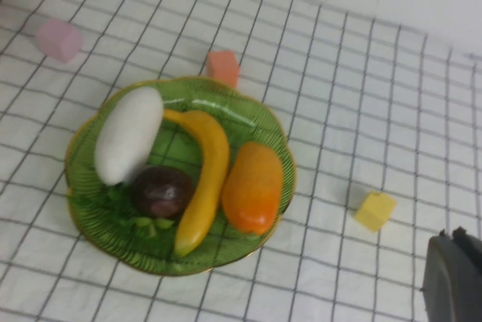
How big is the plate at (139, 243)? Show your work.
True span ~ 25.0 cm
Edge pixels: (69, 187), (294, 165)
Span in pixels = sqrt((294 - 69)**2 + (187 - 165)**2) = 226 px
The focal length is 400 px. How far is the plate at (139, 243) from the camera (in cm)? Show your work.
Distance = focal length * true span / span in pixels = 400 * 25.0 / 226 = 44.2 cm
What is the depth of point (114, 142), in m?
0.44
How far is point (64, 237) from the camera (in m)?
0.44
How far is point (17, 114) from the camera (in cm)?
49.9
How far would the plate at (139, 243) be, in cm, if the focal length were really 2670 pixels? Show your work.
Distance = focal length * true span / span in pixels = 2670 * 25.0 / 226 = 295.4 cm
